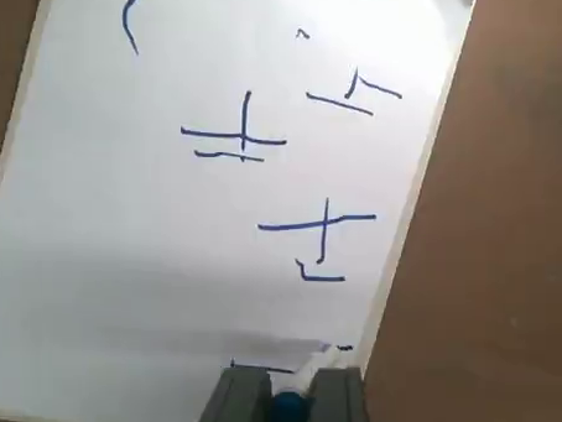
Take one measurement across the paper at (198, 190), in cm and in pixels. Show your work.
Actual span ≈ 21.8 cm
Endpoints: (7, 140), (400, 243)
Span in pixels = √((400 − 7)² + (243 − 140)²) = 406 px
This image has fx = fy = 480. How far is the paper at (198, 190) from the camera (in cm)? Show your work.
Depth = focal length × actual span ÷ span in pixels = 480 × 21.8 ÷ 406 = 25.8 cm
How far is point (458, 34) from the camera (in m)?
0.284
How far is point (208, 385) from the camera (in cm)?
27.5
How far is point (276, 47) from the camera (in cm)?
26.1
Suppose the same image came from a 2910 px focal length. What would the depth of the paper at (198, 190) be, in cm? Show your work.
Depth = focal length × actual span ÷ span in pixels = 2910 × 21.8 ÷ 406 = 156.3 cm
